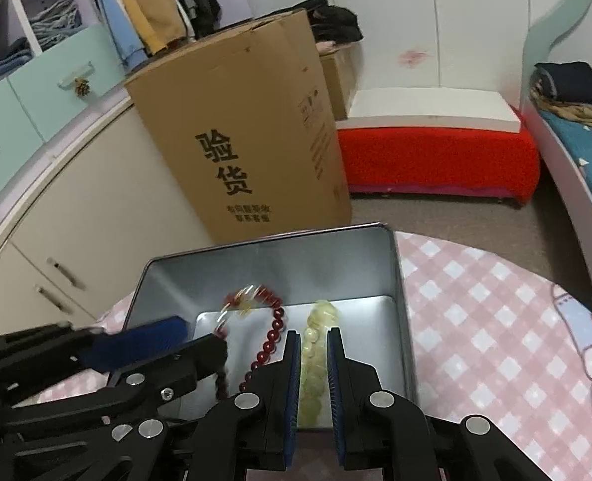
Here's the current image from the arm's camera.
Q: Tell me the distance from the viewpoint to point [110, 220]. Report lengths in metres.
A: 0.725 metres
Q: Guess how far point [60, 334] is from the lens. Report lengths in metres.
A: 0.122 metres
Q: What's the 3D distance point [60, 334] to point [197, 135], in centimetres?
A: 74.4 centimetres
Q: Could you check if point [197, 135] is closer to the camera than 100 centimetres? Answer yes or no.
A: yes
